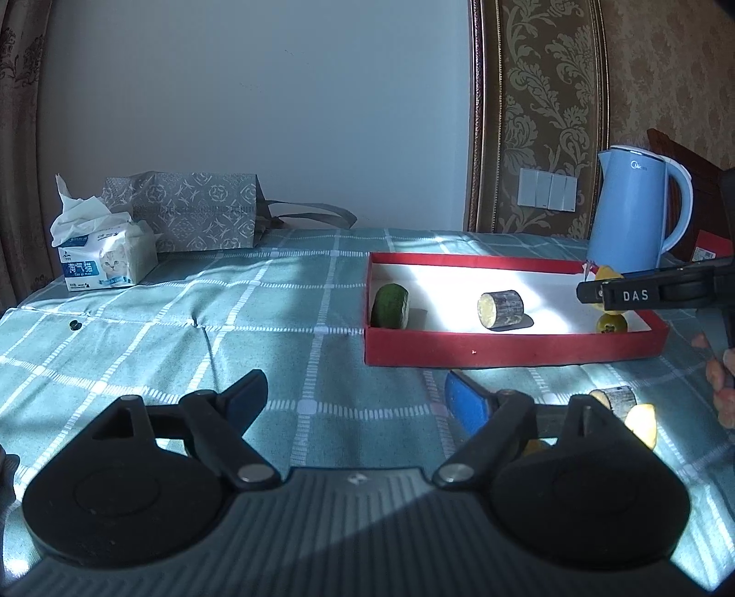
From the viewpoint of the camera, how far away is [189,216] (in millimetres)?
488

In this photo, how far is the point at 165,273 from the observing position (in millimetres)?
433

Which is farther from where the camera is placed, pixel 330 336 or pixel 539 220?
pixel 539 220

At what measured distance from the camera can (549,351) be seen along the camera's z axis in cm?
24.4

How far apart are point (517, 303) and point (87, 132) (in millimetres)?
1091

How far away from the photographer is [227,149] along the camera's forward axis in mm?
715

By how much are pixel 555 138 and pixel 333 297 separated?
681 millimetres

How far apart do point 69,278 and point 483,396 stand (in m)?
0.527

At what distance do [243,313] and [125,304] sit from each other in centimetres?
16.0

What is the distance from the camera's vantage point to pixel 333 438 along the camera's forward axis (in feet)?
0.628

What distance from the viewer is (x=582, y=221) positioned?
2.405 ft

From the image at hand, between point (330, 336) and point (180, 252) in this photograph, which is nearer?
point (330, 336)

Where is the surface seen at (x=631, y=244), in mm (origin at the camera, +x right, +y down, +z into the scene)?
(472, -81, 443)

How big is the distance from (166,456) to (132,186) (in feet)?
1.826

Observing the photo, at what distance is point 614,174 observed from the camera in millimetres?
447

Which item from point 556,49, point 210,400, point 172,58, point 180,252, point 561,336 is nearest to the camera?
point 210,400

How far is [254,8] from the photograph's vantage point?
579mm

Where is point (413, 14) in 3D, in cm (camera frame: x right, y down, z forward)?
(12.9, -63.2, 58.1)

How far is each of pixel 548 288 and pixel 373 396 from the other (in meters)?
0.297

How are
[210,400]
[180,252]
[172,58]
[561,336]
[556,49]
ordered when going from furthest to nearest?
[172,58]
[556,49]
[180,252]
[561,336]
[210,400]

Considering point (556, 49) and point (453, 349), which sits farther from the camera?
point (556, 49)

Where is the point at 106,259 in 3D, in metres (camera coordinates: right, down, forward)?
(-0.329, -0.042, 0.361)

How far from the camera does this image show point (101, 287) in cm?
37.8
